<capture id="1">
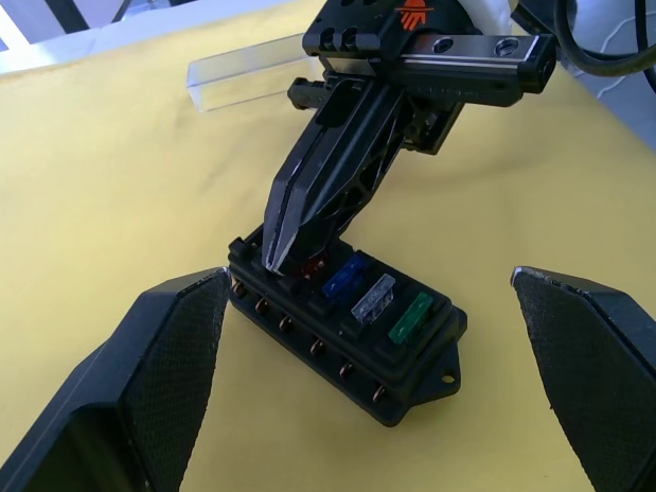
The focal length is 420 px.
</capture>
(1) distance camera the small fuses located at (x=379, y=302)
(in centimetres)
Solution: 14.7 cm
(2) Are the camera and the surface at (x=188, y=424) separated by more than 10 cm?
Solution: No
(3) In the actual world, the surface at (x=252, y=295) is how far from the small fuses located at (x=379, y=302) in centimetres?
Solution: 5.7 cm
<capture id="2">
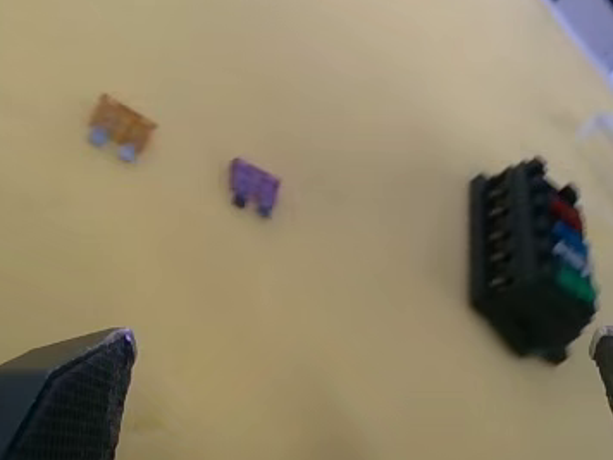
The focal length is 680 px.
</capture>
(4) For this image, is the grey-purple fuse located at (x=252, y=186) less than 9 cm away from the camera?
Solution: No
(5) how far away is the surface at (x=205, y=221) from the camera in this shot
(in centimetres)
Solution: 21.5 cm
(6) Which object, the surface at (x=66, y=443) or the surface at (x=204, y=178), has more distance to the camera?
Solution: The surface at (x=204, y=178)
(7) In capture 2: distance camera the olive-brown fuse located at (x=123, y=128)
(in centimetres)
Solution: 21.1 cm
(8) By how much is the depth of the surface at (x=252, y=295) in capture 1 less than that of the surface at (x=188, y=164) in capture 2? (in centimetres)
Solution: 5.3 cm
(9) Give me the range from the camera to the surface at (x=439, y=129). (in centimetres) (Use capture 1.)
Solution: 16.0 cm
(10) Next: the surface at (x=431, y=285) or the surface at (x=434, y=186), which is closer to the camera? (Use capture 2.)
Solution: The surface at (x=431, y=285)
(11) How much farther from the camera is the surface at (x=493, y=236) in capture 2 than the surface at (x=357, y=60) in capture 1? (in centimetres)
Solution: 15.9 cm
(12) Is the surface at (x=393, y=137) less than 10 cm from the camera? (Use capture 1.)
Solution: No
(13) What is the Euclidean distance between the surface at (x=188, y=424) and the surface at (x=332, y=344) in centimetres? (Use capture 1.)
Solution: 7.8 cm
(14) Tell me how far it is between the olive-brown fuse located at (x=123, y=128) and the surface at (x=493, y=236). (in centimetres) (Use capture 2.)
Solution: 16.7 cm
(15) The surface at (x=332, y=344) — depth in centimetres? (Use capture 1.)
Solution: 14.9 cm
